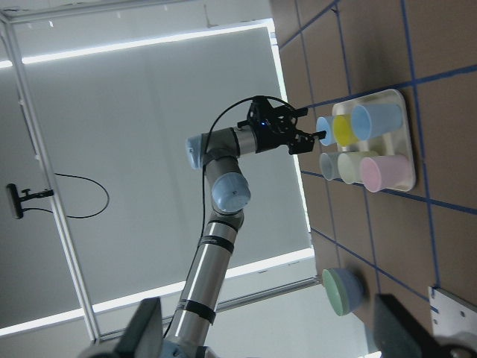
Query: Not the length, the width: how wide is the IKEA cup at pixel (381, 171)? Reply in plain English.
Result: Somewhere near 66 millimetres.
Query: how long is the thing, the IKEA cup at pixel (381, 171)
Reply in plain English.
Result: I'd put the IKEA cup at pixel (381, 171) at 98 millimetres.
Query: camera to the IKEA cup at pixel (381, 171) distance pls
Reply in plain English.
Result: Close to 704 millimetres.
